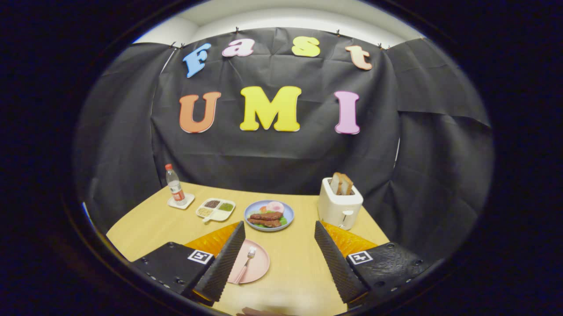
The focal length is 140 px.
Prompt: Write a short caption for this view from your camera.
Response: A gripper reaches over a wooden table set with food, below colorful letters on a black curtain.

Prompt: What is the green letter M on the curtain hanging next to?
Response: The M is yellow, not green; it hangs between the U and the I.

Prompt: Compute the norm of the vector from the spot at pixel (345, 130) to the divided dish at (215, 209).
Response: Approximately 33.0 inches

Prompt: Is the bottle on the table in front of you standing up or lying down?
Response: The bottle is standing upright.

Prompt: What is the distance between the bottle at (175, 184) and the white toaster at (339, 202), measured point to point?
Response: Approximately 26.0 inches

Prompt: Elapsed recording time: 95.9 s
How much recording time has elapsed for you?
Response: 95.9 s

